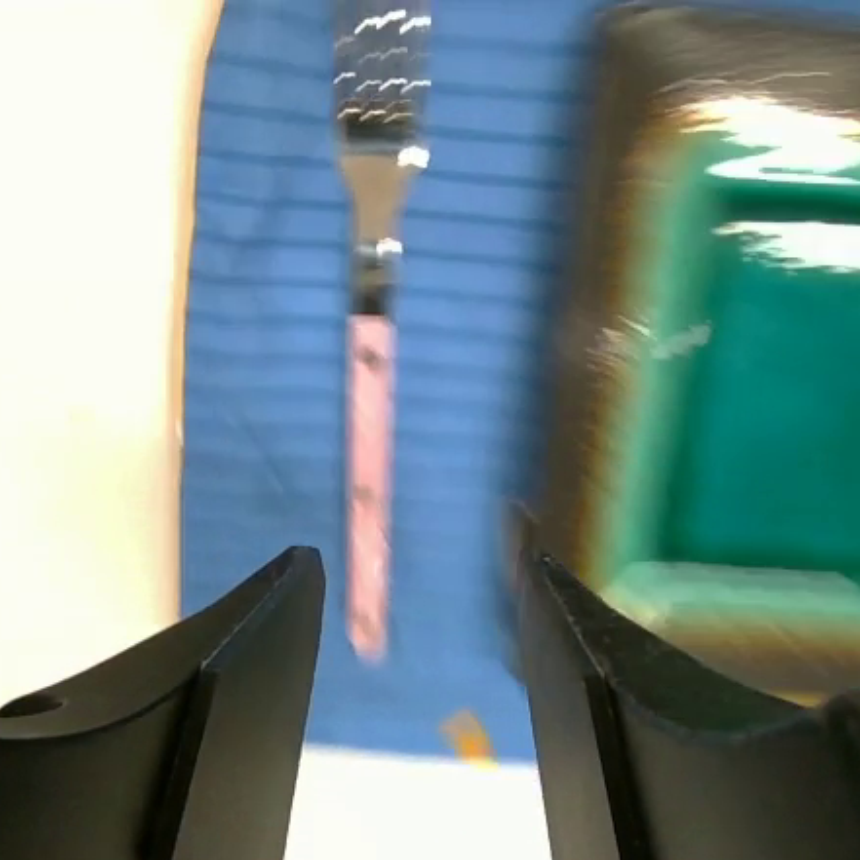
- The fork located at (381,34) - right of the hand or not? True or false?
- False
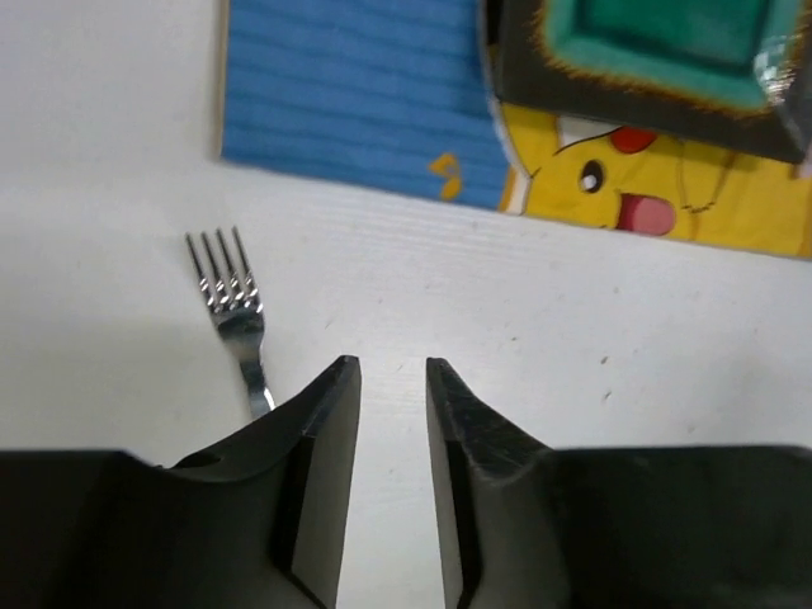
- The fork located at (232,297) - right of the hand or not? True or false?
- False
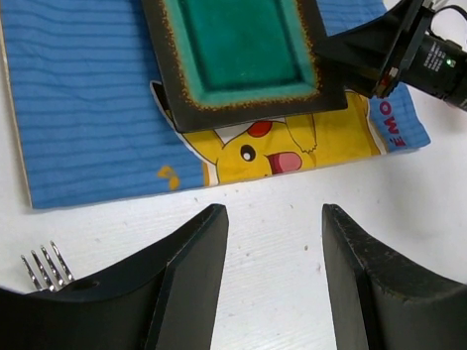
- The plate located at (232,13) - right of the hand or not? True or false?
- False
